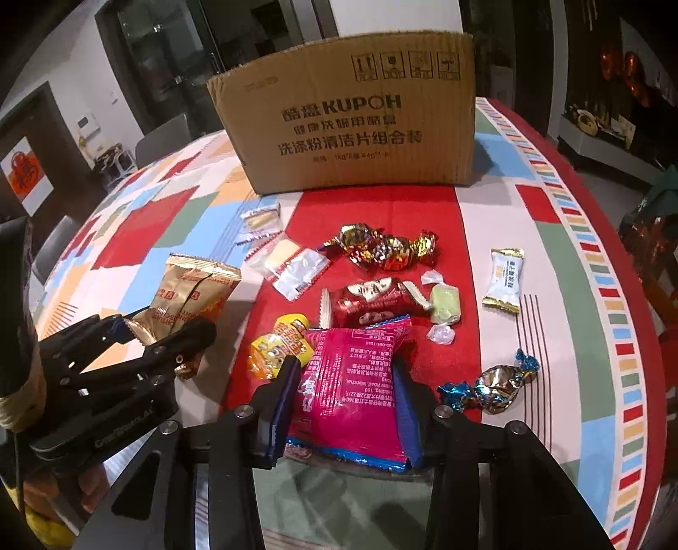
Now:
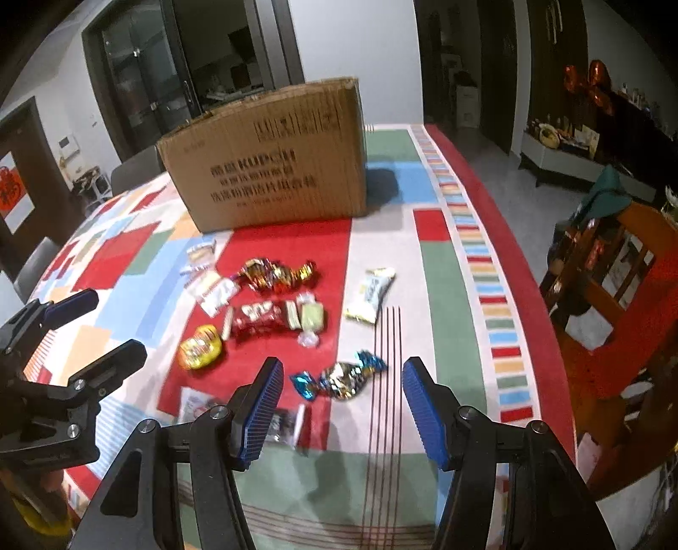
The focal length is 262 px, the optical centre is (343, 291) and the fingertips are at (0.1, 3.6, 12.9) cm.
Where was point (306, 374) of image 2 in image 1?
[463, 383]
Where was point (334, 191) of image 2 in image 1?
[442, 151]
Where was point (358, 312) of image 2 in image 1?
[502, 299]
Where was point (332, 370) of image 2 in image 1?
[493, 376]
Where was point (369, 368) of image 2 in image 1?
[528, 372]
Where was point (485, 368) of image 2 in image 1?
[613, 365]
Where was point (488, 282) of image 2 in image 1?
[602, 273]
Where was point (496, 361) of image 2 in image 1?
[619, 358]
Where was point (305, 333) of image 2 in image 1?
[438, 324]
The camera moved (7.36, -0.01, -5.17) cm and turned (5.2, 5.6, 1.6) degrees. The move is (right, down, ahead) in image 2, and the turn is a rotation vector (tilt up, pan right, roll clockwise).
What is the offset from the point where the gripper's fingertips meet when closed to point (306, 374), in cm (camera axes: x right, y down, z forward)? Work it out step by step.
Match in image 1: (463, 383)
Lens distortion: too large to triangulate
Estimated depth ≈ 16.8 cm
Right of the camera ≈ -2.4 cm
Down from the camera ≈ 5.6 cm
Offset = (right, down, depth) − fingertips = (-2.4, 5.6, 16.8) − (0.1, 3.6, 12.9) = (-2.5, 2.0, 3.9) cm
Between the fingers? no
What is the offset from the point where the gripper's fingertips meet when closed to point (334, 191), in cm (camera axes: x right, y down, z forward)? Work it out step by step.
Match in image 1: (442, 151)
Lens distortion: too large to triangulate
Estimated depth ≈ 26.7 cm
Right of the camera ≈ -1.0 cm
Down from the camera ≈ -10.7 cm
Offset = (right, down, depth) − fingertips = (-1.0, -10.7, 26.7) − (0.1, 3.6, 12.9) = (-1.1, -14.3, 13.8) cm
Between the fingers? no
